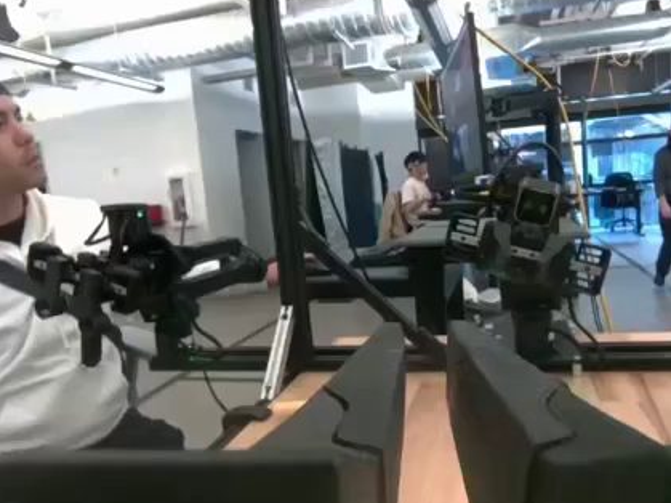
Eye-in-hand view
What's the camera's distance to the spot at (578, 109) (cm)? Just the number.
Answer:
507.4
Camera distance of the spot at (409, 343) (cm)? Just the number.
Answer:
79.1
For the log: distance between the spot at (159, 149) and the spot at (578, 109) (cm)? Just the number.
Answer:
433.0
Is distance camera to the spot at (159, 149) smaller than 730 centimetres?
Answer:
Yes.
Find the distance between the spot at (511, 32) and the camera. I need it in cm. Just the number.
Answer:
452.2
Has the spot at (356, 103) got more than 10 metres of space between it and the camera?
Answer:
No.
